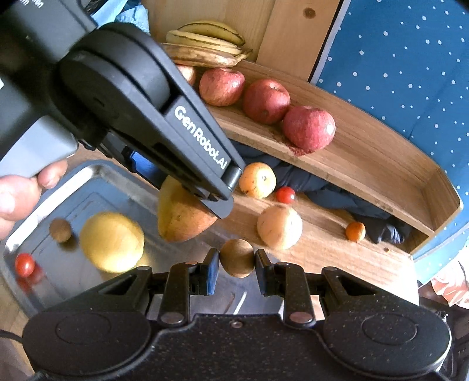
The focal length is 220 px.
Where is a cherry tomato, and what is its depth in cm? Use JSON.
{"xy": [285, 195], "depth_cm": 29.0}
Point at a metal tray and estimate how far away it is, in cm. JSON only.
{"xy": [98, 185], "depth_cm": 24.1}
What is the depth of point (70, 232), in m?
0.182
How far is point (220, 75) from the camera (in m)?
0.262
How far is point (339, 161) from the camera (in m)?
0.288
